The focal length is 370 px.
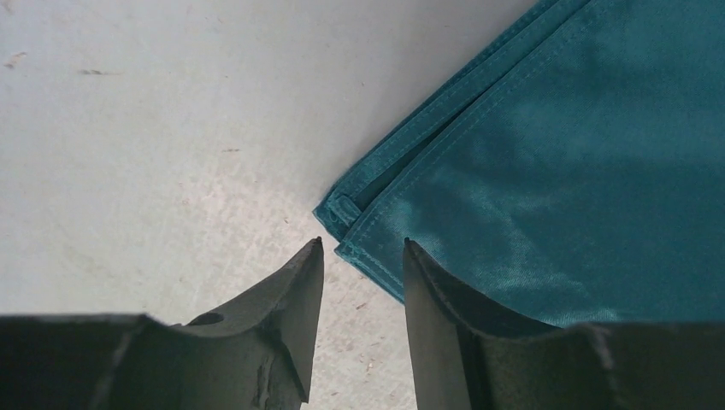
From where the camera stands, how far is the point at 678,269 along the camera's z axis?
0.522 feet

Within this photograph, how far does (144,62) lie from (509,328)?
0.155 metres

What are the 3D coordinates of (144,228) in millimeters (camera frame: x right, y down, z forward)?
(-102, 11, 170)

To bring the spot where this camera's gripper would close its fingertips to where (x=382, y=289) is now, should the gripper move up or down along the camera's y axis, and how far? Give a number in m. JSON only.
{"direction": "down", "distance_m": 0.023}

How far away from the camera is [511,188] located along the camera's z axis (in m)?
0.150

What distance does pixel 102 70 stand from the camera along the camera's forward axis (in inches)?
5.63

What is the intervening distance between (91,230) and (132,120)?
62 millimetres

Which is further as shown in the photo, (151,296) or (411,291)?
(151,296)

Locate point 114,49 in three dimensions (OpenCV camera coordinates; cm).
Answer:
(-9.6, -6.0, 14.0)

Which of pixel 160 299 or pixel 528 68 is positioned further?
pixel 160 299

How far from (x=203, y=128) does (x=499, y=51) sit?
118mm

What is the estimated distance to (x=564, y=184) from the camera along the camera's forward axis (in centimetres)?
14.8

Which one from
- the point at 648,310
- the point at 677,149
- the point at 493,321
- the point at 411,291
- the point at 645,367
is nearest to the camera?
the point at 645,367

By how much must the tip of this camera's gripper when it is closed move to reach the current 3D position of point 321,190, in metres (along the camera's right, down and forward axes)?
(-0.017, -0.023, 0.008)

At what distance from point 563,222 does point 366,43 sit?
108 mm

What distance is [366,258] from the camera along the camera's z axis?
6.33 inches

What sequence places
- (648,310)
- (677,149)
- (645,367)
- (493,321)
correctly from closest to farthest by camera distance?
(645,367), (493,321), (677,149), (648,310)

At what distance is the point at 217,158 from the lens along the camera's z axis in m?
0.154

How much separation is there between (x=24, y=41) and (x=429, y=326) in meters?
0.181

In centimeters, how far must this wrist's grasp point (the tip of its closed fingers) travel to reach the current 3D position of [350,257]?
1.3

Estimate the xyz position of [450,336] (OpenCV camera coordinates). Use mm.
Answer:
(16, 24, 68)

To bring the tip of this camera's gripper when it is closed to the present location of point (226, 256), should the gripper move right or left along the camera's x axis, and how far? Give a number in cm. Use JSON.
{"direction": "left", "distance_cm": 6.4}

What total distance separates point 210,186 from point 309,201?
43 mm

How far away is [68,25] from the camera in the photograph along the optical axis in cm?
13.7

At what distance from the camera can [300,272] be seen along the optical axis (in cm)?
10.6

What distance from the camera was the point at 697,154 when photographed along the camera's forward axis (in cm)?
14.0

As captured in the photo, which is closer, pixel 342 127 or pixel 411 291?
pixel 411 291
